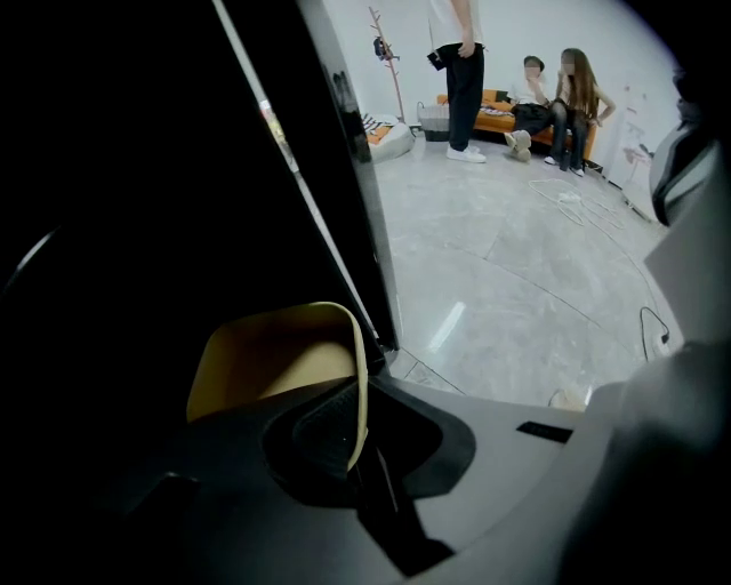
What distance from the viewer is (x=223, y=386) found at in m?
0.131

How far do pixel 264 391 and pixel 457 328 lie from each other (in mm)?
430

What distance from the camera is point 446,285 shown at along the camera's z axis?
19.15 inches

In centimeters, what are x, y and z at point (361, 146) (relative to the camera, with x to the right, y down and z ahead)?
(-0.2, -9.9, 9.6)

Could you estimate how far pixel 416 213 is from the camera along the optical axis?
2.371 ft

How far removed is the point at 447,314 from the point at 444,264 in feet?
0.599

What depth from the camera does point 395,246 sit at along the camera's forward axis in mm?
628

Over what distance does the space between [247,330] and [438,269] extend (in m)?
0.528

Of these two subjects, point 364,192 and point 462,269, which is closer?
point 364,192

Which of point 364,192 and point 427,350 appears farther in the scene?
point 427,350

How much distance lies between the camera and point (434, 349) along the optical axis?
15.55 inches

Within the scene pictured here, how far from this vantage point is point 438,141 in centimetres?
145.9

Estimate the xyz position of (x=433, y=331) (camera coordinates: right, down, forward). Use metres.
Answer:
(0.177, 0.103, 0.419)

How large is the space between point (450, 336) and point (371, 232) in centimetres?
37.7

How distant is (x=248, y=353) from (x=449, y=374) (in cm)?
39.6

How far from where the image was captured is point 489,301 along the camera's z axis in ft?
1.385

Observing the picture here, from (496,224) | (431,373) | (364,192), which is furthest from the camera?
(496,224)

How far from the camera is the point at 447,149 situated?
49.20 inches

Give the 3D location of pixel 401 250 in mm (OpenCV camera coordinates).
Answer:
(134, -150, 608)

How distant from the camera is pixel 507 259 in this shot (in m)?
0.477

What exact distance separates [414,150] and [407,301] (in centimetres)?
170.2

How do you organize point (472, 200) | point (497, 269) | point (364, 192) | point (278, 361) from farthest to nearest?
1. point (472, 200)
2. point (497, 269)
3. point (278, 361)
4. point (364, 192)

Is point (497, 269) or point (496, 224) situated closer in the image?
point (497, 269)
